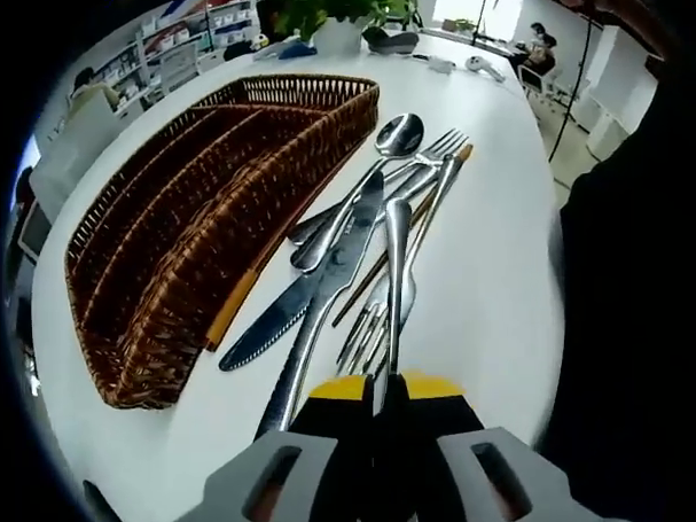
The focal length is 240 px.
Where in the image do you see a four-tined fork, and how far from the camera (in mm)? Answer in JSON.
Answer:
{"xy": [442, 145], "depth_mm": 225}

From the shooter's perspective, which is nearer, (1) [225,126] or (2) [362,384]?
(2) [362,384]

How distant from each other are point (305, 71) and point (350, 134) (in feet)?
1.207

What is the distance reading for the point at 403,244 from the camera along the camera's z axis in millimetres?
154

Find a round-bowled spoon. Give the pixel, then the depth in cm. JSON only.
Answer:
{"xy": [398, 135], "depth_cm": 20.3}

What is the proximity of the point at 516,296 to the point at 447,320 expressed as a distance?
0.192 feet

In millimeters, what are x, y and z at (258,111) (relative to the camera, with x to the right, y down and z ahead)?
(-90, -143, 190)

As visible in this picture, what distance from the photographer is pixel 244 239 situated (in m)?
0.141

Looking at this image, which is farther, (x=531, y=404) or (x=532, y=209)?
(x=532, y=209)

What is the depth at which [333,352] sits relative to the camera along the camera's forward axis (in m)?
0.128

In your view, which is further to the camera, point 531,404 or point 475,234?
point 475,234

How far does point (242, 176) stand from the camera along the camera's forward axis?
0.657 ft

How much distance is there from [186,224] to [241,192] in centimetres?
9.4

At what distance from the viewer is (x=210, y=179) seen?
181mm

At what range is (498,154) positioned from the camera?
0.223 m

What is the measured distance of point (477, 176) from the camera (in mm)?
200

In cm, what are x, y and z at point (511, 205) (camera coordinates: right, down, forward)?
(14.8, -5.3, 18.0)

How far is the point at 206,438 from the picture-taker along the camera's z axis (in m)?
0.099

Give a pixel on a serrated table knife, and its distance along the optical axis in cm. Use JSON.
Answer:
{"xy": [286, 314], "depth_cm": 13.9}

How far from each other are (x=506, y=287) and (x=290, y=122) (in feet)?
0.743
